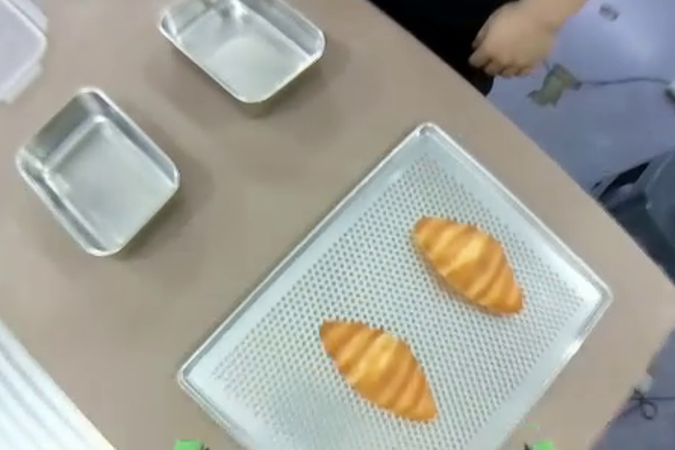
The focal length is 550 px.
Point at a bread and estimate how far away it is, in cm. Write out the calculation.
Pixel: (379, 365)
Opposite edges: (321, 339), (430, 393)
Apparent size = sqrt((430 - 321)^2 + (393 - 339)^2) = 122 px
Physical size ≈ 12.4 cm
Depth = focal length * physical size / apparent size = 550 * 12.4 / 122 = 55.9 cm
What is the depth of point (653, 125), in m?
1.715
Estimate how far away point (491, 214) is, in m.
0.619
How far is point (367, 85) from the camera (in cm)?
62.8
